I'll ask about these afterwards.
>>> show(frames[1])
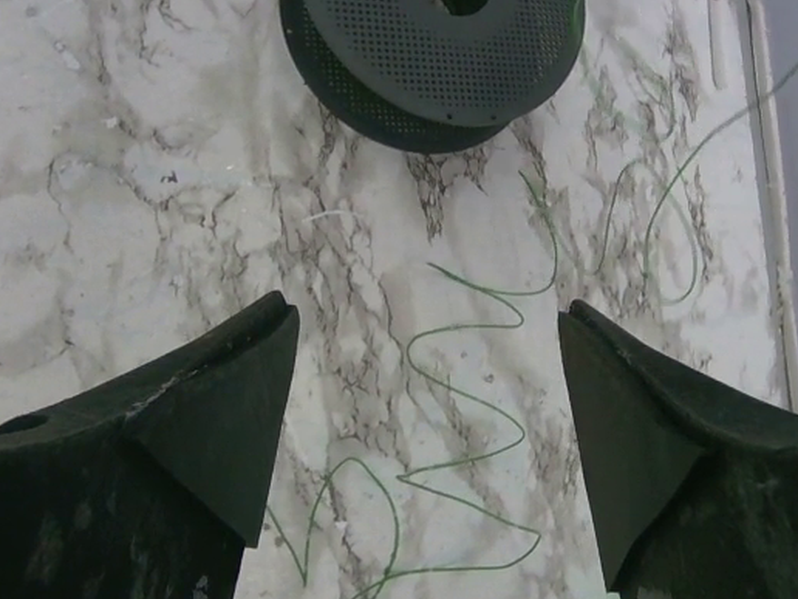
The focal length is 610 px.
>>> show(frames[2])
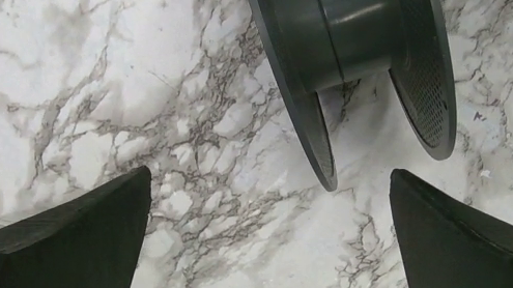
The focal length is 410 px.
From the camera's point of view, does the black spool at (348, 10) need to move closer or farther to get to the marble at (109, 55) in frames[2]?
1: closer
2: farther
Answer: 2
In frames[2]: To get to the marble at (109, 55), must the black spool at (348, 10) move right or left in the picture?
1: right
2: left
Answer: 2
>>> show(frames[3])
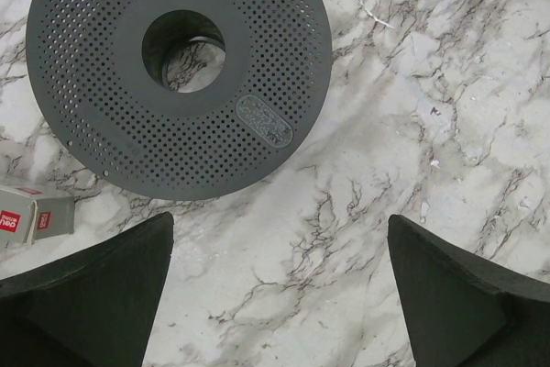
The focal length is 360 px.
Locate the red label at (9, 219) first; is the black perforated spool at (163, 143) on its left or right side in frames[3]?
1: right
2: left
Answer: 1
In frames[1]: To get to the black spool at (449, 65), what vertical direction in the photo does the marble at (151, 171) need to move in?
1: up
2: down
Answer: 1
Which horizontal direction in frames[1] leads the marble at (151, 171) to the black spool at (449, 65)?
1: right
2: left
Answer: 1
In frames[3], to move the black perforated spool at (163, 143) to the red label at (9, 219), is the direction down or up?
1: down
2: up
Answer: 1
